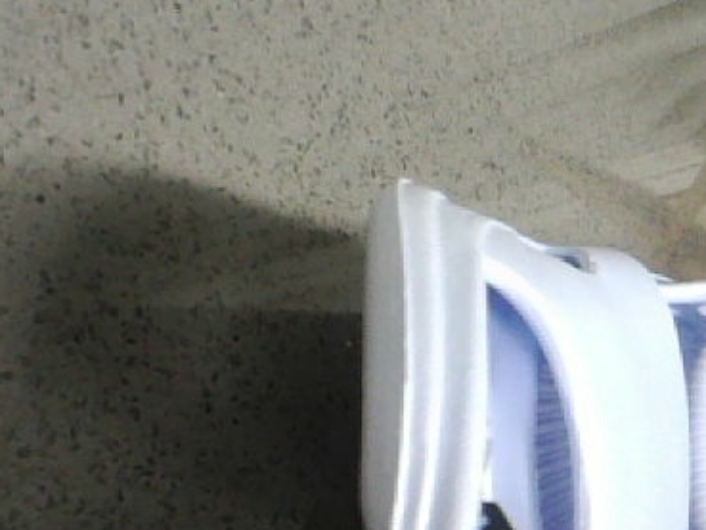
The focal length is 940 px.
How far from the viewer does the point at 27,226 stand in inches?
7.24

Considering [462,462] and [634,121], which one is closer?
[462,462]

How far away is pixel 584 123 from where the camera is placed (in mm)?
453

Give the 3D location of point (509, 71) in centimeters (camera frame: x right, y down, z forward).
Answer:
(6.5, -8.0, 39.0)

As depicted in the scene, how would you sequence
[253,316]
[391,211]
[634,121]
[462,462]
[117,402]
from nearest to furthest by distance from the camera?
[462,462], [391,211], [117,402], [253,316], [634,121]

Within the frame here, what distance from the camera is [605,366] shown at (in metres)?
0.15

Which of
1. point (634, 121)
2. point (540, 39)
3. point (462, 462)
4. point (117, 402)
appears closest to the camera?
point (462, 462)

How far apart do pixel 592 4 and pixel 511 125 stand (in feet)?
0.52

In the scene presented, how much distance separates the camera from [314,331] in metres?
0.25

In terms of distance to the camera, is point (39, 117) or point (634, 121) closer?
point (39, 117)

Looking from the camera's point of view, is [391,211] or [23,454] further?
[23,454]

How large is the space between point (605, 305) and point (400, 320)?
56 millimetres

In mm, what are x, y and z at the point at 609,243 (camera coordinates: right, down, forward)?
(122, -10, 444)

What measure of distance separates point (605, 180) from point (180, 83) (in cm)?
28.4

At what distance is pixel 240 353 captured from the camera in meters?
0.22

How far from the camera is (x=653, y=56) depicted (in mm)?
576

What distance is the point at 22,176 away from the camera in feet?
0.61

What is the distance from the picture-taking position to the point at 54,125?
0.639ft

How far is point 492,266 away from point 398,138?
174mm

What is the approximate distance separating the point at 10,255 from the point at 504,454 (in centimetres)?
9.8

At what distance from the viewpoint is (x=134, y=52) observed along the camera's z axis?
8.57 inches

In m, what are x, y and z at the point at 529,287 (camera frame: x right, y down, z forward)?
(0.027, 0.003, 0.141)
